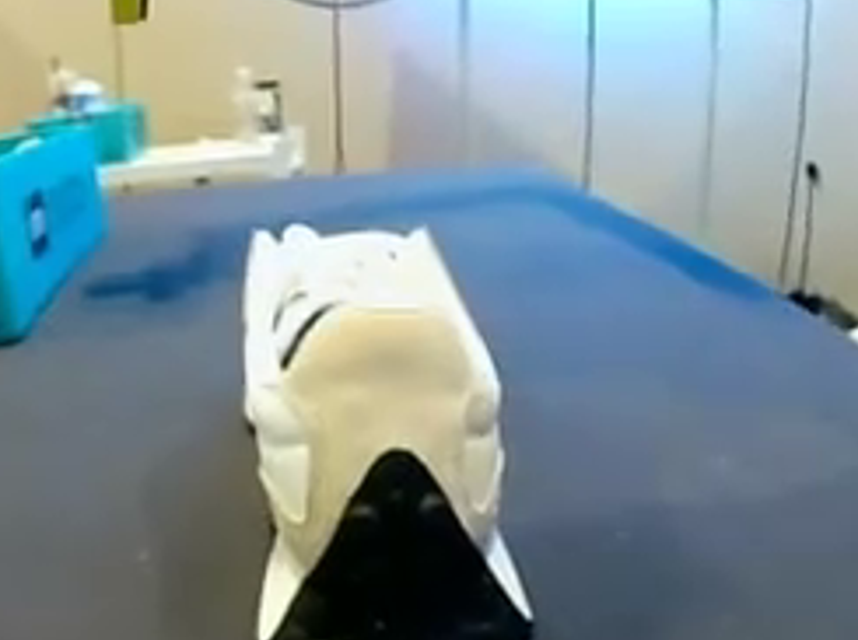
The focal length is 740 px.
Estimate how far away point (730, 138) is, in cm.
223.9
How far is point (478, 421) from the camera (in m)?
0.209
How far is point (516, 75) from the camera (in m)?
2.172
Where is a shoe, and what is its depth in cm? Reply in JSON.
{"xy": [372, 393], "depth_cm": 19.7}
